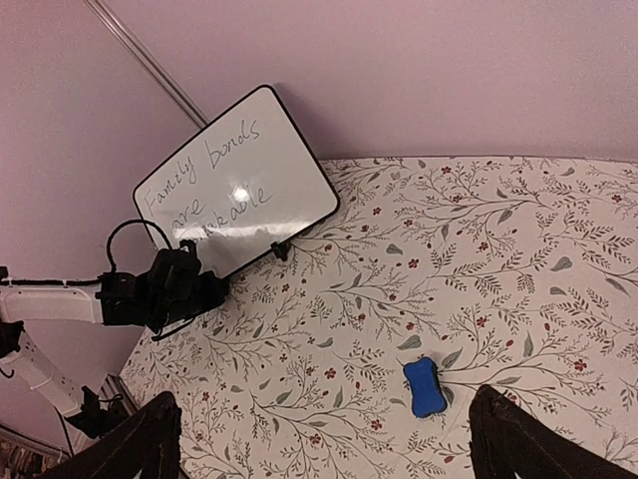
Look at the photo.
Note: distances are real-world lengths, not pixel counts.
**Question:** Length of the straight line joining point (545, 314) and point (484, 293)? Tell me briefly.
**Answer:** I'd say 8.7 cm.

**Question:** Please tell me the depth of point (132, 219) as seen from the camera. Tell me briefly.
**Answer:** Somewhere near 79.6 cm.

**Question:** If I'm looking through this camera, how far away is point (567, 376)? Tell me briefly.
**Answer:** I'd say 28.3 cm.

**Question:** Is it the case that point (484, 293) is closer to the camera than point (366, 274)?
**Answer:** yes

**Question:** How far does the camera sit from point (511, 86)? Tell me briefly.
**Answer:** 41.4 cm.

